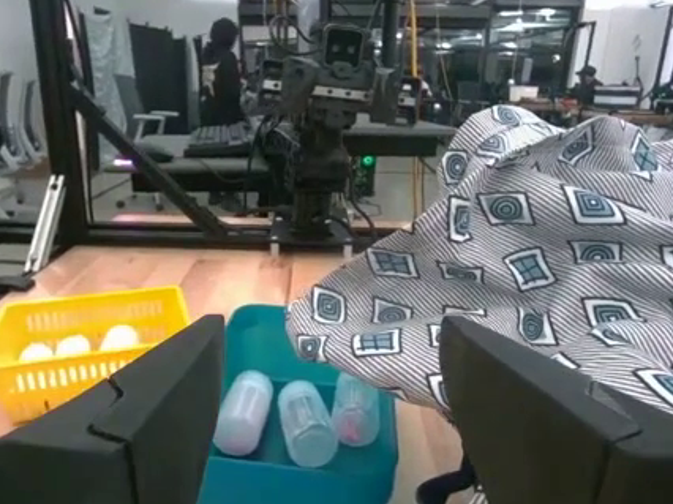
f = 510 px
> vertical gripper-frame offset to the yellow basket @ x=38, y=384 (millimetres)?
down: 167
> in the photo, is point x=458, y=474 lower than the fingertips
Yes
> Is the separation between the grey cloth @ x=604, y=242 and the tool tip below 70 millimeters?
No
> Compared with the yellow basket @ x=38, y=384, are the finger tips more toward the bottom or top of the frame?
Top
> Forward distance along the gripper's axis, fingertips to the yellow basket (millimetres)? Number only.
217
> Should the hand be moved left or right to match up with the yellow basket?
left
